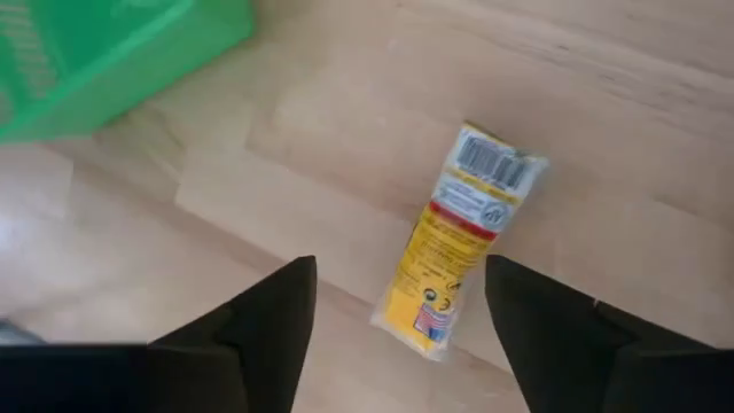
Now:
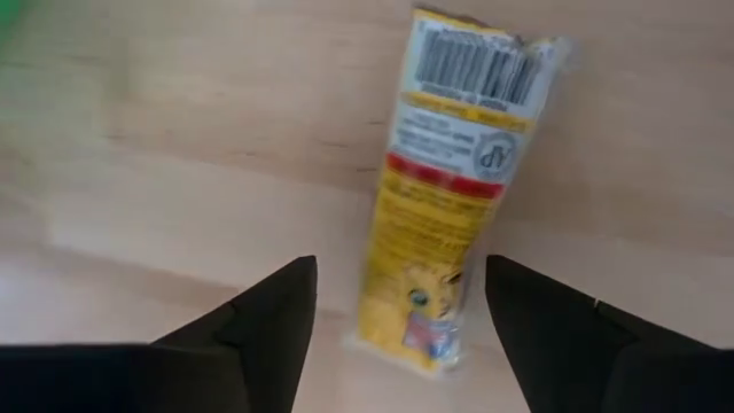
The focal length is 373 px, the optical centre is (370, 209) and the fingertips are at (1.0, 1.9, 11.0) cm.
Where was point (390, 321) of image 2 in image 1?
[407, 308]
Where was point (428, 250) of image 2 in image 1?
[443, 264]
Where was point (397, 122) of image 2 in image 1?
[440, 183]
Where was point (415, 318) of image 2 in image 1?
[425, 309]
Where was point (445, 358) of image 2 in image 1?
[440, 341]
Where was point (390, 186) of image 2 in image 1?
[427, 220]
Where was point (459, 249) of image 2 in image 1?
[462, 267]
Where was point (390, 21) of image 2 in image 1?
[448, 120]
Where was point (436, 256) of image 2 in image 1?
[447, 269]
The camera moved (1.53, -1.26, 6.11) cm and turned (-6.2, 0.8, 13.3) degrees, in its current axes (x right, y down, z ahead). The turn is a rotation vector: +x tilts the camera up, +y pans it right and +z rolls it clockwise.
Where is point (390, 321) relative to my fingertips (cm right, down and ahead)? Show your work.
Same point in image 1: (407, 308)
Lens distortion: small
Without the rotation = (407, 308) rotated by (6.2, -0.8, -13.3) degrees = (418, 256)
Shift in y = 256 - 321 = -65 px
Pixels from centre = 256 - 209 = 47 px
Depth = (focal length * move down - pixels from centre * move ahead) / shift = (373 * (-1.26) - 47 * 6.11) / (-65) = (-469.98 - 287.17) / (-65) = -757.15 / (-65) = 11.6 cm
Right of the camera = (x - centre x) * depth / focal length = (390 - 370) * 11.6 / 373 = 0.6 cm
Down from the camera = (y - centre y) * depth / focal length = (321 - 209) * 11.6 / 373 = 3.5 cm
Offset = (right, down, depth) - fingertips = (0.6, 3.5, 11.6) - (1.0, 1.9, 11.0) = (-0.4, 1.6, 0.6) cm
Is that point where the fingertips would close? maybe
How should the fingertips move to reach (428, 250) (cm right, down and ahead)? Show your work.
Same point in image 1: (443, 264)
Lens distortion: small
Without the rotation = (443, 264) rotated by (6.2, -0.8, -13.3) degrees = (443, 206)
Shift in y = 206 - 250 = -44 px
Pixels from centre = 206 - 209 = -3 px
Depth = (focal length * move down - pixels from centre * move ahead) / shift = (373 * (-1.26) - (-3) * 6.11) / (-44) = (-469.98 - (-18.33)) / (-44) = -451.65 / (-44) = 10.3 cm
Right of the camera = (x - centre x) * depth / focal length = (428 - 370) * 10.3 / 373 = 1.6 cm
Down from the camera = (y - centre y) * depth / focal length = (250 - 209) * 10.3 / 373 = 1.1 cm
Offset = (right, down, depth) - fingertips = (1.6, 1.1, 10.3) - (1.0, 1.9, 11.0) = (0.6, -0.8, -0.7) cm
Is that point where the fingertips would close? yes
